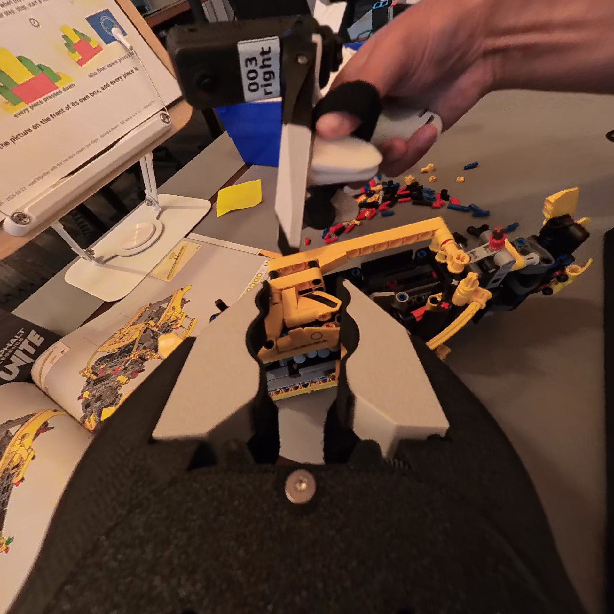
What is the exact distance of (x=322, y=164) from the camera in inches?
5.70

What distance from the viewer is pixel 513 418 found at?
0.185 metres

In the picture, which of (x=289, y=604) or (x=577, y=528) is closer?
(x=289, y=604)

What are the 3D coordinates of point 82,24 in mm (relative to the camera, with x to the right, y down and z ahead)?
(-236, -296, 271)

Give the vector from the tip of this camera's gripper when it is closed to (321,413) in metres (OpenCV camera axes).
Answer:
(0.012, 0.103, 0.063)

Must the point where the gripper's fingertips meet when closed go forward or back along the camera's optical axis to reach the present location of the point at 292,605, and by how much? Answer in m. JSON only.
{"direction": "back", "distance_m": 0.116}

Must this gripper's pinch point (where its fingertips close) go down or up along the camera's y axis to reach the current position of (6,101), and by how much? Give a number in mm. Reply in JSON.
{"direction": "up", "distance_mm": 175}

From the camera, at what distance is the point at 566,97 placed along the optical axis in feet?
1.273

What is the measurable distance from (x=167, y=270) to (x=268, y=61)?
0.277 meters

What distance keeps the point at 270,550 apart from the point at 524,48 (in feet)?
0.916

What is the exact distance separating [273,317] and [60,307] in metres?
0.418

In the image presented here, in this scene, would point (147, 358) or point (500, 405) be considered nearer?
point (500, 405)

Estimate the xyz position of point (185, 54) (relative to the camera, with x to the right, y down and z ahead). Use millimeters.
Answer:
(-81, -168, 172)

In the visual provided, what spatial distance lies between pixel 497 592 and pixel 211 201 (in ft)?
1.675

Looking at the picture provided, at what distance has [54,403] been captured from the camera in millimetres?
261

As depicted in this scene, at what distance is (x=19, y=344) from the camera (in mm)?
295

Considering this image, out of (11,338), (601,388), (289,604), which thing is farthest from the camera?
(11,338)

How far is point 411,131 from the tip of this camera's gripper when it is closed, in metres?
0.138

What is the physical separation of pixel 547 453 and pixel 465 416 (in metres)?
0.171

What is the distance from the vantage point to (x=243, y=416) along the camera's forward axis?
0.068 meters

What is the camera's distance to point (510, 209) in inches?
11.49

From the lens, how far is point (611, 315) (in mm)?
201

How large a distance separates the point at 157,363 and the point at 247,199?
0.961ft

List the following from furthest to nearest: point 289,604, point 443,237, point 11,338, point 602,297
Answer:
1. point 11,338
2. point 602,297
3. point 443,237
4. point 289,604

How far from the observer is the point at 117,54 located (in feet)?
0.956

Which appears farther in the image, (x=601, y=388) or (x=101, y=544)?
(x=601, y=388)

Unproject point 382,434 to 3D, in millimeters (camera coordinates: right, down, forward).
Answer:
(19, 32, 66)
